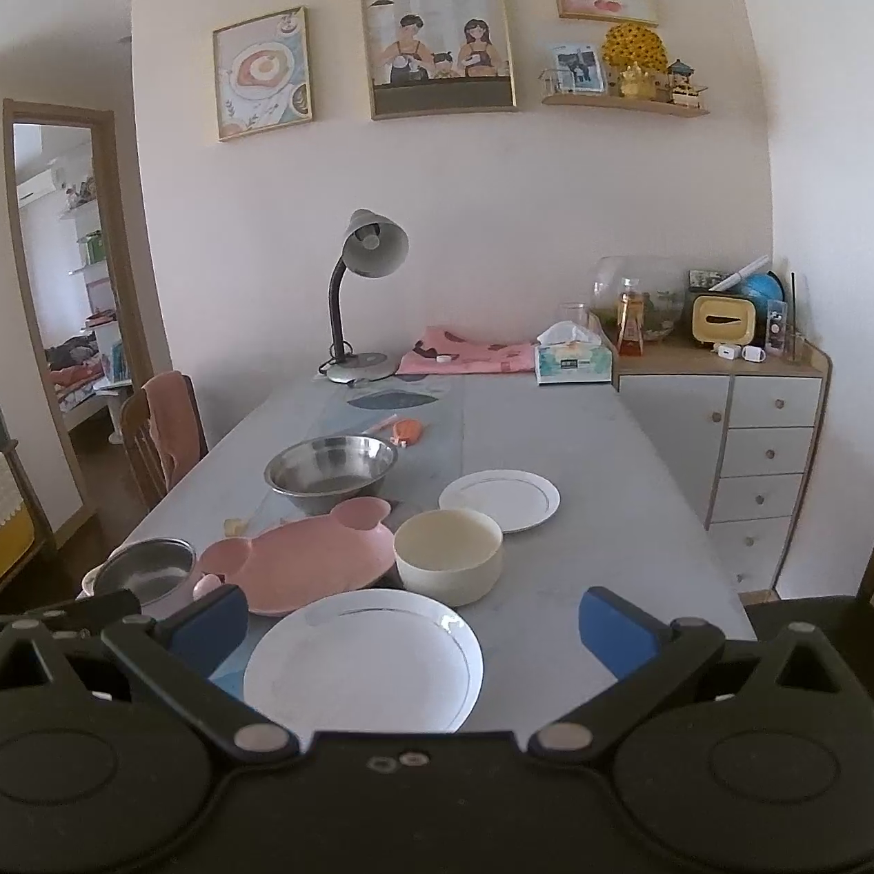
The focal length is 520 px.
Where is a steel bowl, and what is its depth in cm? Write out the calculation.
Position in the image: (316, 474)
Opposite edges: (276, 492), (393, 447)
Apparent size = √((393 - 276)² + (492 - 447)²) = 125 px
True size ≈ 18.2 cm
Distance = focal length · true size / apparent size = 520 · 18.2 / 125 = 75.7 cm
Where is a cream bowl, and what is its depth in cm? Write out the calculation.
Position in the image: (447, 552)
Opposite edges: (396, 558), (502, 558)
Apparent size = 502 - 396 = 106 px
True size ≈ 10.9 cm
Distance = focal length · true size / apparent size = 520 · 10.9 / 106 = 53.5 cm
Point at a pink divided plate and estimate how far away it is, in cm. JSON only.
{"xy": [294, 565], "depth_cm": 59.1}
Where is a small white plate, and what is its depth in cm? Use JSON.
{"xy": [516, 499], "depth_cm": 68.8}
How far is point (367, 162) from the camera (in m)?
1.207
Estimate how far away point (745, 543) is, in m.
1.238
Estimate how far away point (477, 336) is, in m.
1.413
